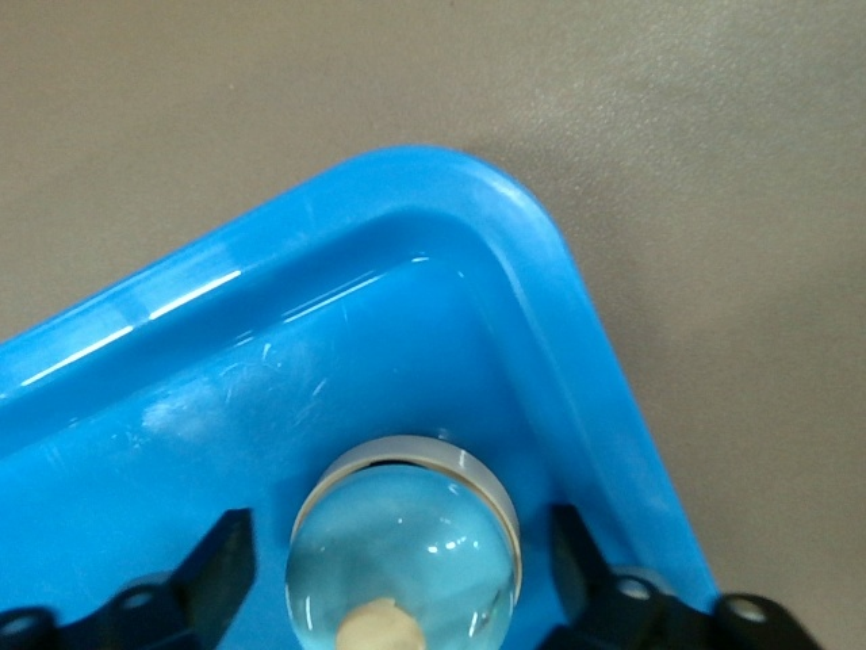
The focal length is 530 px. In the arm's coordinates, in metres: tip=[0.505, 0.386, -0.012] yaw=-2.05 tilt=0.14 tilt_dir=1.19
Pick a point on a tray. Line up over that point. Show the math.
Tray: at (403, 294)
Where the gripper would land: (401, 517)
Gap right in the image ≈ 0.004 m
Gap up in the image ≈ 0.071 m
Image right, in the arm's axes = (cos(yaw), sin(yaw)) = (cos(-2.05), sin(-2.05)) = (-0.461, -0.887)
Image up, in the arm's axes = (-sin(yaw), cos(yaw)) = (0.887, -0.461)
Move = gap right × image right + gap up × image up = 0.004 × (-0.461, -0.887) + 0.071 × (0.887, -0.461) = (0.061, -0.036) m
Goal = tip + move = (0.505, 0.386) + (0.061, -0.036) = (0.566, 0.350) m
Distance to move = √(0.061² + (-0.036)²) = 0.071 m
Lined up before the move (within 0.02 m)? 0.071 ≥ 0.02, so no
